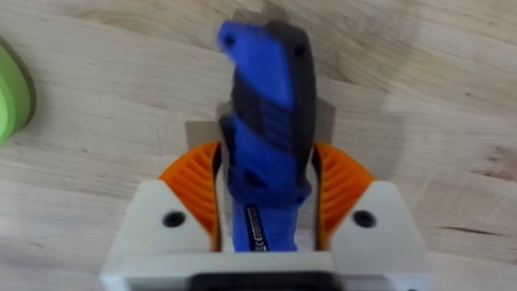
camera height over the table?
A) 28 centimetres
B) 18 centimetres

B) 18 centimetres

